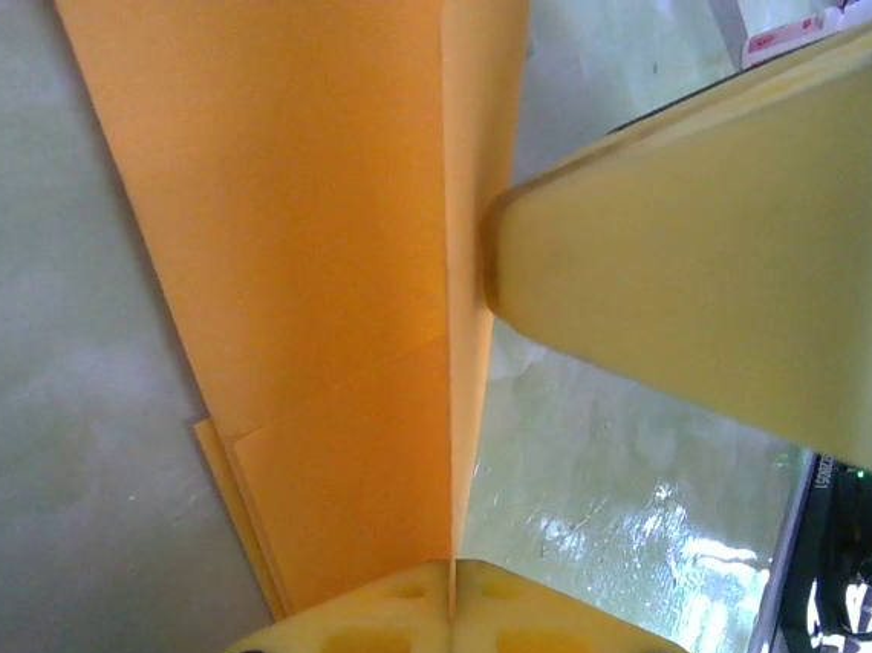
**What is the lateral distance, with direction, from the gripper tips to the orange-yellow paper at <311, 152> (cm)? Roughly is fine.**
2 left

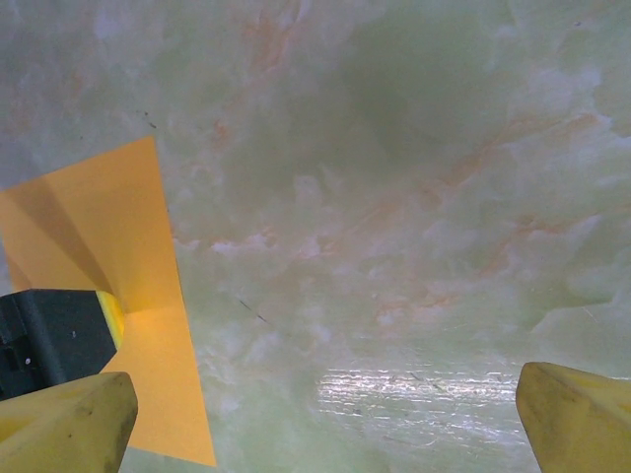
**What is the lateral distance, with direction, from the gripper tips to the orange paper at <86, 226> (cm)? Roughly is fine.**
16 left

